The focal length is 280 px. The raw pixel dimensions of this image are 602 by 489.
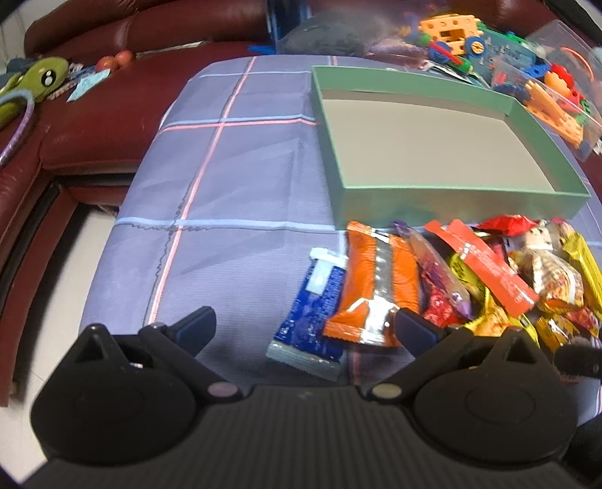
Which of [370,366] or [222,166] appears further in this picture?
[222,166]

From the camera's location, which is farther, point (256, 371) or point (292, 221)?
point (292, 221)

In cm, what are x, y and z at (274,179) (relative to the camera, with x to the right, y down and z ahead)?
(-3.0, -6.2, 28.2)

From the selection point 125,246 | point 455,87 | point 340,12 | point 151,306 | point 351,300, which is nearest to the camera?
point 351,300

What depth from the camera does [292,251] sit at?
0.237 m

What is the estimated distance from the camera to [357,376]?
0.601ft

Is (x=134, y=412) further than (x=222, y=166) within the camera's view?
No

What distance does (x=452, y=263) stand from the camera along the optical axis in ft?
0.682

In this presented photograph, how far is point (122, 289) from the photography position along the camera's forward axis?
210mm

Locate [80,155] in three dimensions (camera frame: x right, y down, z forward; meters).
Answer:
(-0.583, -0.222, 0.532)

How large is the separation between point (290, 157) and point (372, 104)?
0.565 feet

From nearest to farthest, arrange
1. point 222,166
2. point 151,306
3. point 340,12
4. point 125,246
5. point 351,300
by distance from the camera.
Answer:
1. point 351,300
2. point 151,306
3. point 125,246
4. point 222,166
5. point 340,12

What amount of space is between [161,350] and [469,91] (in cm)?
50.2

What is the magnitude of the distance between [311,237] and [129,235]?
0.182m

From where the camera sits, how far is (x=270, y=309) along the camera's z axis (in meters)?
0.209

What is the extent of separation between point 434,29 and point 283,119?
60.5cm

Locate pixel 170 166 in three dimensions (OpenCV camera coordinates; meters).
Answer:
(-0.158, -0.088, 0.297)

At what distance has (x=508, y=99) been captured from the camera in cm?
35.0

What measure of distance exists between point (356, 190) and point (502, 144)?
33.7 cm

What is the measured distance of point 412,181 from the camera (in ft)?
0.937

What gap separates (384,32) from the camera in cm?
56.4

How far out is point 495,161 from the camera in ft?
1.047

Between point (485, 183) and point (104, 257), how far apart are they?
17.39 inches
